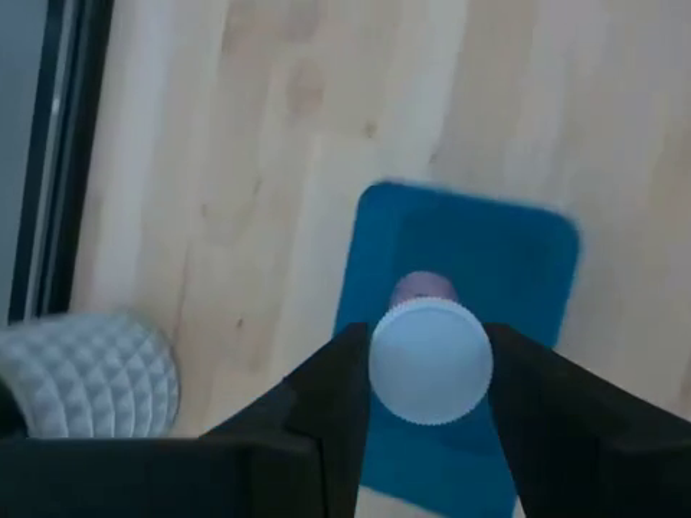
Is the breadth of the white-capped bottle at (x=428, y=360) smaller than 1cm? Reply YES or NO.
NO
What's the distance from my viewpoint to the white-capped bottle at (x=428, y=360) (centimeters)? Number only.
10.0
